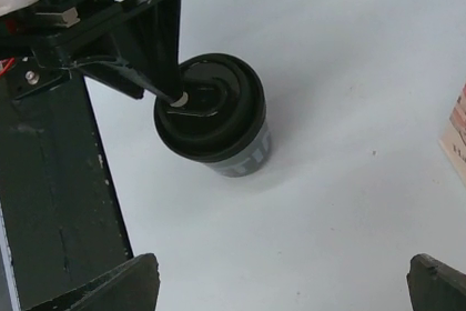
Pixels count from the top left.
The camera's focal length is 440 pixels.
Which direction, right or left, do you sweep the lidded coffee cup seen at <212, 111> to get it closer to the gripper, as the camera sees it?
A: left
B: right
B
Which is safer from a crop that removes the top part of the photo, the black rail seen at <48, 222> or the lidded coffee cup seen at <212, 111>?
A: the lidded coffee cup
B: the black rail
B
Would turning the camera left swing it away from or toward the black rail seen at <48, 222>?
A: toward
B: away from
A
If you widened the canvas to add room next to the lidded coffee cup seen at <212, 111> on the side away from the black rail seen at <48, 222>, which edge would you extend, left or right?
A: left
B: right
B
